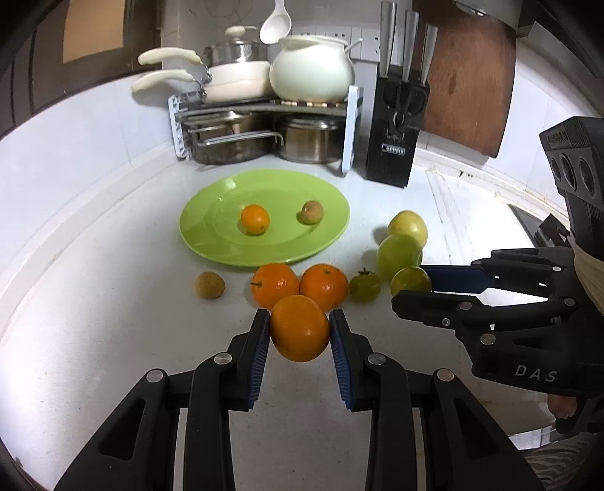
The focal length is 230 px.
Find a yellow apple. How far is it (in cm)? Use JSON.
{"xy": [407, 226], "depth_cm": 23.2}
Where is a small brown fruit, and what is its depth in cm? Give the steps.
Position in the image: (312, 211)
Endpoints: (311, 200), (311, 224)
Apparent size = 224 − 200 = 24 px
Actual size ≈ 2.9 cm
Depth = focal length × actual size ÷ apparent size = 230 × 2.9 ÷ 24 = 27.8 cm
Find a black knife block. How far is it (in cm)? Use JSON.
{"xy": [394, 135], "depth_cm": 33.9}
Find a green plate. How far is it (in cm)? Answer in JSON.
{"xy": [211, 241], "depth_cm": 24.7}
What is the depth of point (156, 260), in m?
0.241
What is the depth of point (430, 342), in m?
0.175
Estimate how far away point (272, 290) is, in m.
0.180
